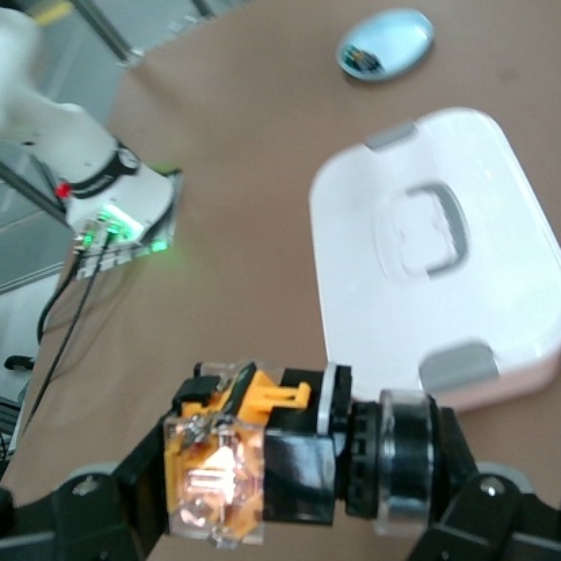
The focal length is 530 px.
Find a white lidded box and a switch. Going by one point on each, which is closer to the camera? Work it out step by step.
White lidded box: at (508, 203), depth ~ 52.9 cm
Switch: at (267, 457), depth ~ 12.2 cm
Compare the depths: 12.2 < 52.9
Closer to the camera: switch
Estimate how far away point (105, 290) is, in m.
0.945
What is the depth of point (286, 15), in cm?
128.6
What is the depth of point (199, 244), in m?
0.917
